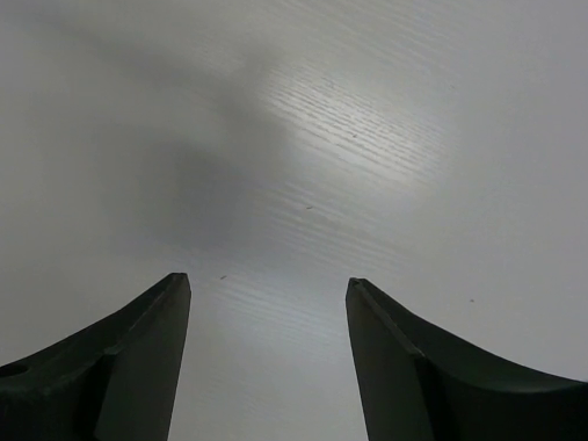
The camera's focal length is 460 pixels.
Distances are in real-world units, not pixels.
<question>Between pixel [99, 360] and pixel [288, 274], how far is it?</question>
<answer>It's about 20.4 centimetres.</answer>
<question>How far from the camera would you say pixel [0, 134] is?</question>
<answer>Somewhere near 24.1 centimetres.</answer>
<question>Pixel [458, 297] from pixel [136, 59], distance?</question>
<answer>Roughly 24.0 centimetres in a straight line.</answer>
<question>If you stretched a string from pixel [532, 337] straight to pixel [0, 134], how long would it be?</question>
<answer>Around 35.2 centimetres, point to point.</answer>
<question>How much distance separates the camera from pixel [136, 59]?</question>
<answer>Looks like 23.8 centimetres.</answer>
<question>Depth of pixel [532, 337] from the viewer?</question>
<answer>It's about 31.1 centimetres away.</answer>
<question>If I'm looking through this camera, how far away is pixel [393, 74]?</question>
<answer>Roughly 25.5 centimetres from the viewpoint.</answer>
